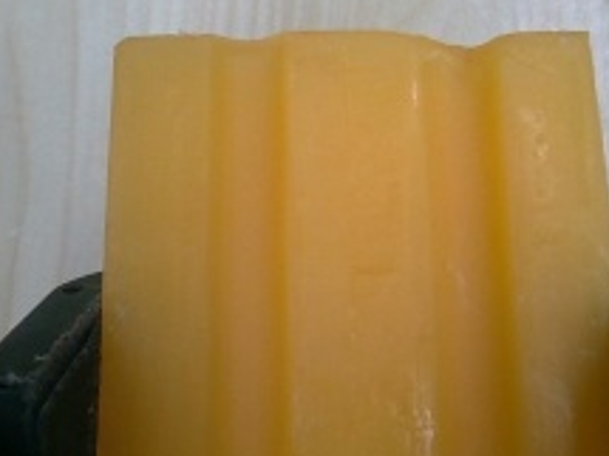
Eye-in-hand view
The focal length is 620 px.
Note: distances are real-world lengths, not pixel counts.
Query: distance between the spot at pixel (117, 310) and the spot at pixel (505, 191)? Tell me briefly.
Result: Approximately 53 millimetres.
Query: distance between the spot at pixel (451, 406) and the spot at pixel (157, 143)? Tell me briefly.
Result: Approximately 51 millimetres.
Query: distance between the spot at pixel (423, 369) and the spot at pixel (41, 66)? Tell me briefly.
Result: Approximately 166 millimetres.
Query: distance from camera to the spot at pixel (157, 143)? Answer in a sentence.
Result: The camera is 82 millimetres from the spot at pixel (157, 143).
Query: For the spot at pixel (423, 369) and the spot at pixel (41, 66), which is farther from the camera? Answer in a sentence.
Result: The more distant is the spot at pixel (41, 66).
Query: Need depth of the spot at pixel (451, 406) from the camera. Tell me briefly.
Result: Somewhere near 76 millimetres.
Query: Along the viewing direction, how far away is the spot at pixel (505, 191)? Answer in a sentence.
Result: I'd estimate 81 millimetres.
